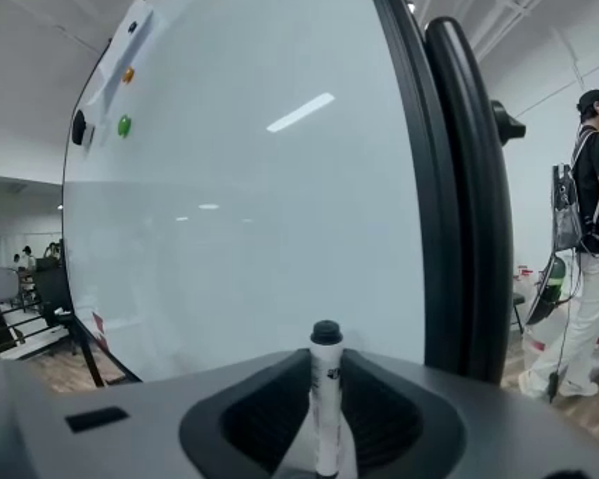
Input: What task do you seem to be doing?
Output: I seem to be handling a marker in front of a whiteboard, perhaps to write on it.
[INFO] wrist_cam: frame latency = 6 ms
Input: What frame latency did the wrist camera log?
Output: The wrist camera logged a frame latency of 6 ms.
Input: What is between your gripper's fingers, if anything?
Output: A white marker with a dark cap
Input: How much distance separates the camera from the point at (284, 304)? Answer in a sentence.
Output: From where the picture was taken, the point at (284, 304) is about 5.0 inches away.
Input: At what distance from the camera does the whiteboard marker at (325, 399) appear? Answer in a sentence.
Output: The camera sees the whiteboard marker at (325, 399) at a depth of 3.9 inches.
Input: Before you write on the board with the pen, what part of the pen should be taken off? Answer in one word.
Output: Cap
